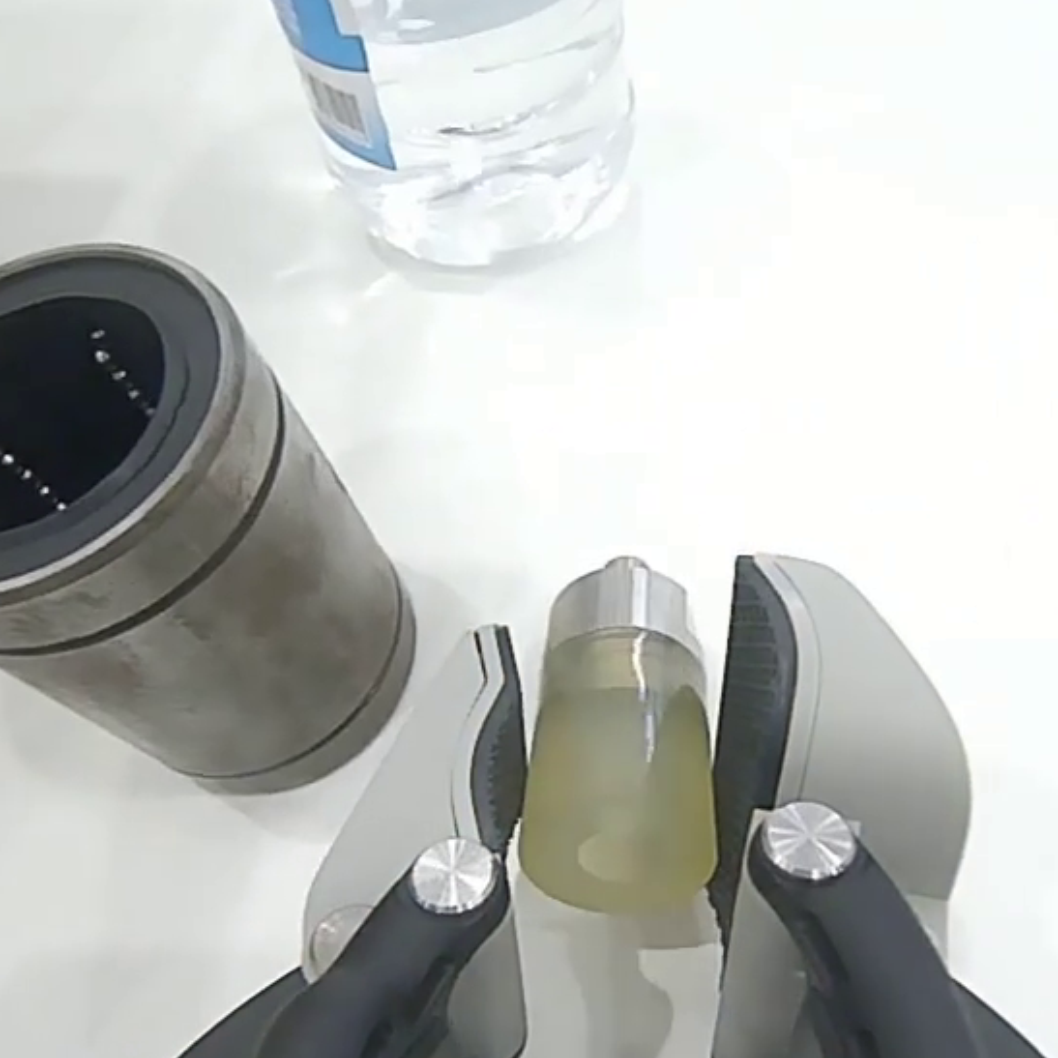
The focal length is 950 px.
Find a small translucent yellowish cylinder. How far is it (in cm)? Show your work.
Position in the image: (616, 795)
Endpoints: (534, 736), (710, 736)
Apparent size = 710 − 534 = 176 px
Actual size ≈ 2.1 cm
Distance from the camera = focal length × actual size ÷ apparent size = 950 × 2.1 ÷ 176 = 11.3 cm
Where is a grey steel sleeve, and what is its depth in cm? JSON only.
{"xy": [173, 542], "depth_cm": 10.9}
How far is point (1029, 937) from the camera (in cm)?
13.5
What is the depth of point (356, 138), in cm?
18.3
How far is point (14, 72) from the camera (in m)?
0.27
